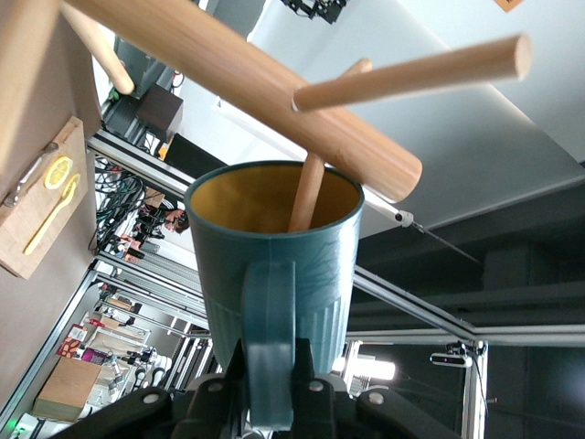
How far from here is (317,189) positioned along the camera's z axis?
16.0 centimetres

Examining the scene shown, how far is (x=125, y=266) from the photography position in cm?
179.2

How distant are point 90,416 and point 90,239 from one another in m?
1.430

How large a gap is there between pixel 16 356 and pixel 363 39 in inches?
106.24

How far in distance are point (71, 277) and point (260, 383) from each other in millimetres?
1551

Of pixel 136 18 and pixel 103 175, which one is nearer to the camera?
pixel 136 18

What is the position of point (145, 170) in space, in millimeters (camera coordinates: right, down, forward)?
(-305, -108, 720)

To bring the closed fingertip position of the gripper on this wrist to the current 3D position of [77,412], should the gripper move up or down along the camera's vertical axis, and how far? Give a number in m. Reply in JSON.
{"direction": "down", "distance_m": 1.316}

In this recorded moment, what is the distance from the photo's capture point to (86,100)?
59.4 centimetres

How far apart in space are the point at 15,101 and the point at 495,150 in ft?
10.855

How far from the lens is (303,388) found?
11.6cm

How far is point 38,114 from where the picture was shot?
0.463m

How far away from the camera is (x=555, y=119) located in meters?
2.568

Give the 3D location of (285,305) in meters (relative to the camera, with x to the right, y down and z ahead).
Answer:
(-0.003, 0.025, 0.107)

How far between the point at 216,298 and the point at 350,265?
2.06 inches

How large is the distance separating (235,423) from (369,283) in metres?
0.845

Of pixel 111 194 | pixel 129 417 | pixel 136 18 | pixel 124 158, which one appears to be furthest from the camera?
pixel 111 194

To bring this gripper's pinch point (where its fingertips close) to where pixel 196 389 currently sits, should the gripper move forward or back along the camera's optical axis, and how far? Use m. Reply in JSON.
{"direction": "back", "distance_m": 0.048}

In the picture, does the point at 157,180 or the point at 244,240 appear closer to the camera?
the point at 244,240

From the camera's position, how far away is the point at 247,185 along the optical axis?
0.172 meters

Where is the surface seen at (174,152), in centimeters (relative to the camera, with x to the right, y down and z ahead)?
(-41.5, -24.3, 121.1)

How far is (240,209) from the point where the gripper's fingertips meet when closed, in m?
0.072

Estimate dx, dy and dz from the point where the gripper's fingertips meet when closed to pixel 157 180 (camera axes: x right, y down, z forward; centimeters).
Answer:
(-27.4, -15.1, 56.6)

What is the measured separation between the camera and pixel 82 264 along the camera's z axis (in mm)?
1494

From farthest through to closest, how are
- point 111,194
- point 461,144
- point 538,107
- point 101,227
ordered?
point 461,144
point 538,107
point 101,227
point 111,194

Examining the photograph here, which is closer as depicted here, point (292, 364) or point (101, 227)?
point (292, 364)

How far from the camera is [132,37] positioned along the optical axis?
13.5cm
